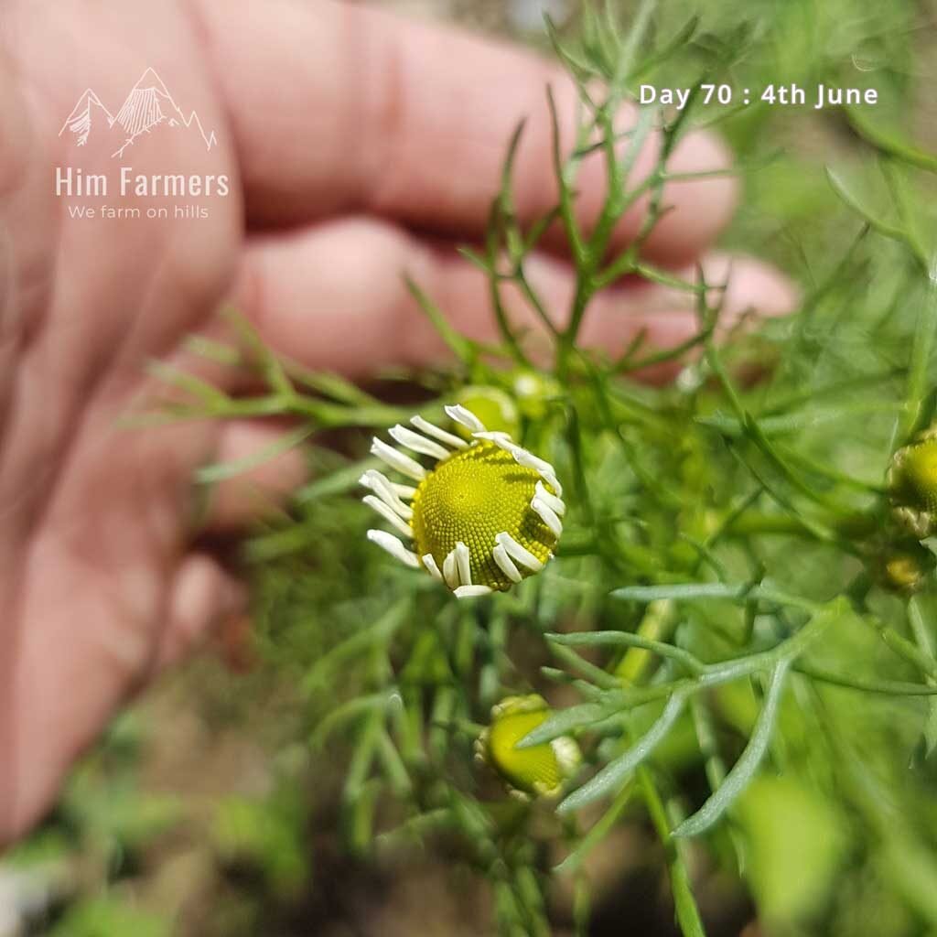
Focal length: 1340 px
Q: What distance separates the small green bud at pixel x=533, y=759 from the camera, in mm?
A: The distance from the camera to the small green bud at pixel x=533, y=759 is 77 mm.
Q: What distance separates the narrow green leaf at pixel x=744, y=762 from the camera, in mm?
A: The distance from the camera to the narrow green leaf at pixel x=744, y=762 is 67 mm.
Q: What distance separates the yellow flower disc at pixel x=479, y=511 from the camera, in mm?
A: The distance from the camera to the yellow flower disc at pixel x=479, y=511 is 69 mm.
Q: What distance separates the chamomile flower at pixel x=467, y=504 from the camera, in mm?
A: The distance from the camera to the chamomile flower at pixel x=467, y=504 is 70 mm.
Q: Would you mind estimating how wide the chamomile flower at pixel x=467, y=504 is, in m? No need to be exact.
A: The span of the chamomile flower at pixel x=467, y=504 from edge to edge is 0.01 m.
